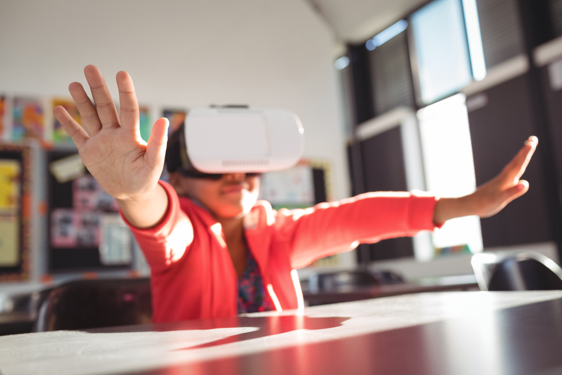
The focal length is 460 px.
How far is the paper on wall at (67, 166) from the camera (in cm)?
342.6
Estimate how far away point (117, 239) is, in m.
3.490
